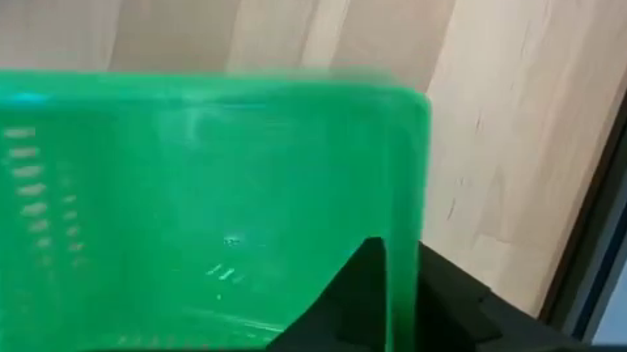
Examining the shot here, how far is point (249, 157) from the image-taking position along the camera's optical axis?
172 mm

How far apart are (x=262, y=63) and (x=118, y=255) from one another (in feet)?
0.34

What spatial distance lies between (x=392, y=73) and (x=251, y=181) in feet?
0.27

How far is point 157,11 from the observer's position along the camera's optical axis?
0.626ft

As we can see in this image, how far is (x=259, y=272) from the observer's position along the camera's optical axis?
0.591ft

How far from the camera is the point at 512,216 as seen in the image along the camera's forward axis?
0.20 metres

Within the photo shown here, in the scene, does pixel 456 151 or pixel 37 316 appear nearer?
pixel 37 316

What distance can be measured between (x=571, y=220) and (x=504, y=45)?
0.311 ft

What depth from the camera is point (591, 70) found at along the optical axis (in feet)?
0.64

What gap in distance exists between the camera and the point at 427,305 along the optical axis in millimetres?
76

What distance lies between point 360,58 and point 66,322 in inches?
6.47

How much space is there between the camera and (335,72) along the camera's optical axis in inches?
7.67

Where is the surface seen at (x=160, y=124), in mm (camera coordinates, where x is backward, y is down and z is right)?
(-172, -20, -60)

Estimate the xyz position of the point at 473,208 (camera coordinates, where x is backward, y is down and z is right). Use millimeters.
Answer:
(-204, 16, 80)

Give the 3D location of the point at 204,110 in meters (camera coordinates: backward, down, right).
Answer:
(-0.172, -0.026, -0.042)

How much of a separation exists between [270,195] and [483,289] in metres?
0.11

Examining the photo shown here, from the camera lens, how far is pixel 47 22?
0.19 m

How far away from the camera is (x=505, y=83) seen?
0.642ft

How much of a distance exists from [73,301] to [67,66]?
0.10m

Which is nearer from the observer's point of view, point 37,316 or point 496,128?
point 37,316
